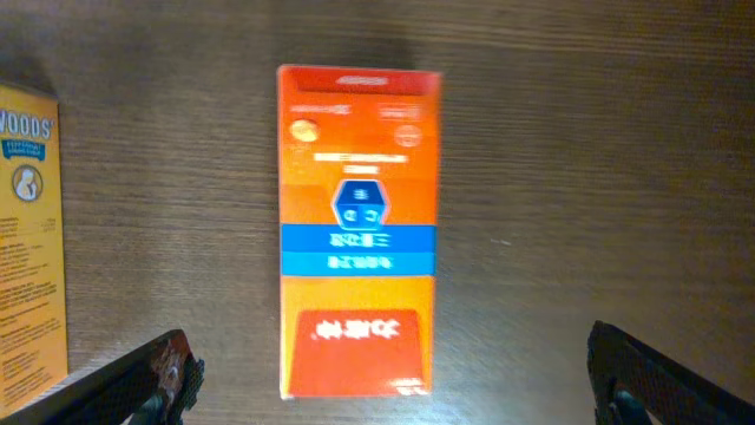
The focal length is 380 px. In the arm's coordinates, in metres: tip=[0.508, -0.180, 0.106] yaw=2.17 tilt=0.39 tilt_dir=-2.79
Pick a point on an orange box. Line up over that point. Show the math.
Orange box: at (356, 224)
Spot straight below the gripper: (357, 282)
Gap right in the image: about -0.001 m
Gap up in the image: about 0.025 m
Image right, in the arm's axes = (cos(yaw), sin(yaw)) = (cos(2.17), sin(2.17)) = (-0.564, 0.826)
Image up, in the arm's axes = (-sin(yaw), cos(yaw)) = (-0.826, -0.564)
Move = gap right * image right + gap up * image up = -0.001 * (-0.564, 0.826) + 0.025 * (-0.826, -0.564) = (-0.020, -0.015) m
New position = tip + move = (0.508, -0.180) + (-0.020, -0.015) = (0.488, -0.195) m
Length of the move = sqrt((-0.020)^2 + (-0.015)^2) = 0.025 m
Lined up to begin with (within 0.02 m)? 0.025 >= 0.02, so no
